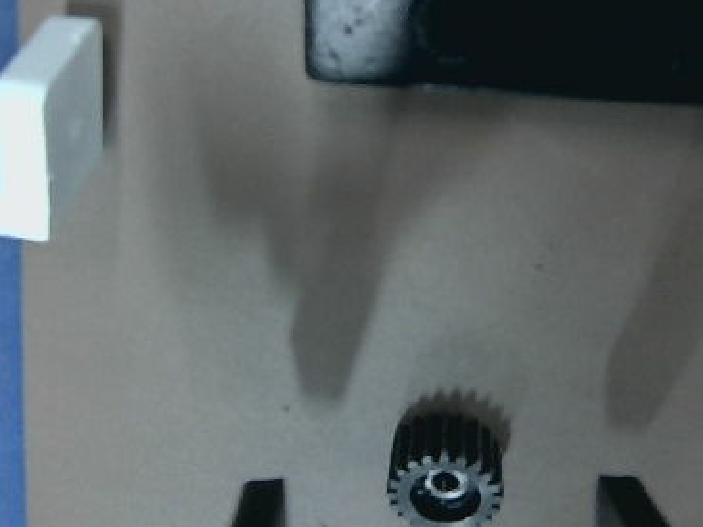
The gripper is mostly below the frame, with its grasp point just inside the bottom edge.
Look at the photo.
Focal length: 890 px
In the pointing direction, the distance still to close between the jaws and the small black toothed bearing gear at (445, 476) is 8 mm.
